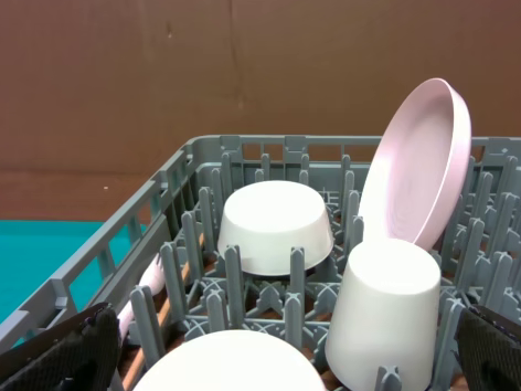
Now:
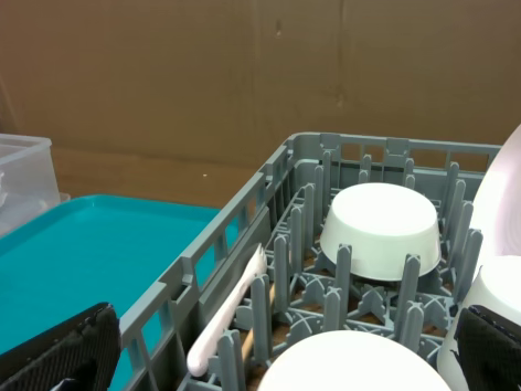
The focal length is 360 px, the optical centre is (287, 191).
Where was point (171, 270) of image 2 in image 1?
[37, 295]
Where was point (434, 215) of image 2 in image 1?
[322, 207]
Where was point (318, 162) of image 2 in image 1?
[220, 165]
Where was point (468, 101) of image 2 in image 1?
[358, 96]
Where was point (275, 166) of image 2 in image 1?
[170, 172]
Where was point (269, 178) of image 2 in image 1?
[165, 185]
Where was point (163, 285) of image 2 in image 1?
[25, 313]
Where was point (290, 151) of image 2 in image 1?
[190, 156]
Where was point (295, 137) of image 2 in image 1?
[193, 141]
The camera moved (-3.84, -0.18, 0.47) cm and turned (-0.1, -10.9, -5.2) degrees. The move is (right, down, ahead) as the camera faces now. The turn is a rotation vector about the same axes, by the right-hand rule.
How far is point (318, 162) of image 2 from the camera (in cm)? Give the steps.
Match in image 1: (220, 165)
Lens distortion: small
With the camera's turn undone = (220, 165) rotated by (0.1, 10.9, 5.2) degrees = (292, 162)
Disparity in x = 292 - 318 = -26 px
Pixels from centre = 292 - 287 = 5 px
Depth = (focal length × move right - pixels from centre × move ahead) / disparity = (360 × (-3.84) - 5 × 0.47) / (-26) = (-1382.4 - 2.35) / (-26) = -1384.75 / (-26) = 53.3 cm
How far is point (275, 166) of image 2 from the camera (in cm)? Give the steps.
Match in image 1: (170, 172)
Lens distortion: small
With the camera's turn undone = (170, 172) rotated by (0.1, 10.9, 5.2) degrees = (244, 165)
Disparity in x = 244 - 275 = -31 px
Pixels from centre = 244 - 287 = -43 px
Depth = (focal length × move right - pixels from centre × move ahead) / disparity = (360 × (-3.84) - (-43) × 0.47) / (-31) = (-1382.4 - (-20.21)) / (-31) = -1362.19 / (-31) = 43.9 cm
